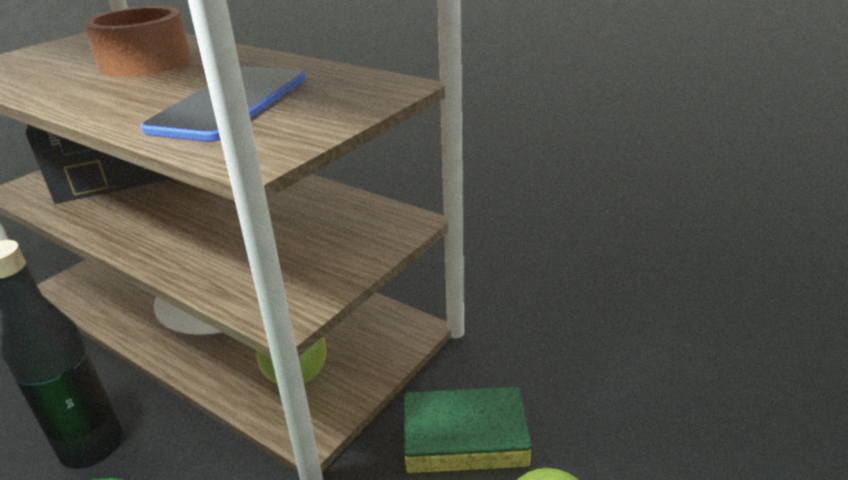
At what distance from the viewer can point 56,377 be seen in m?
0.55

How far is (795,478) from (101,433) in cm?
63.9

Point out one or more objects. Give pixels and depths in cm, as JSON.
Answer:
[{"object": "sponge", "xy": [465, 430], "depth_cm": 58.8}, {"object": "bottle", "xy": [53, 368], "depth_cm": 54.3}]

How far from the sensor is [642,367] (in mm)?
686

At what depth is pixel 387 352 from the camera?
706 mm

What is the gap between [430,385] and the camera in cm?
67.7

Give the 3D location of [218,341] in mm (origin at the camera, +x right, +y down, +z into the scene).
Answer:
(-238, 118, 734)

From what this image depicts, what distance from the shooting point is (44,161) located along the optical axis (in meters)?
0.70

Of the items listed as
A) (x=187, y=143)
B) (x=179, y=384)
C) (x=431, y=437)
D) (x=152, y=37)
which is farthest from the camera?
(x=179, y=384)

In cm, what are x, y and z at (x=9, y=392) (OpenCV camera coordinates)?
(-45.5, 16.7, 69.5)

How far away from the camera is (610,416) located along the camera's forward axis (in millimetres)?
631

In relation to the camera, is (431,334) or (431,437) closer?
(431,437)

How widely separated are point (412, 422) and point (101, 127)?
377 millimetres

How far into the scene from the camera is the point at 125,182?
2.449 ft

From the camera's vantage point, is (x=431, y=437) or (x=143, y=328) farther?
(x=143, y=328)

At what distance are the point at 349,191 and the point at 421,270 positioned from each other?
184 mm

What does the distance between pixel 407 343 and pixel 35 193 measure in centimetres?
47.6

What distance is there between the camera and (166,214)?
69.5 centimetres
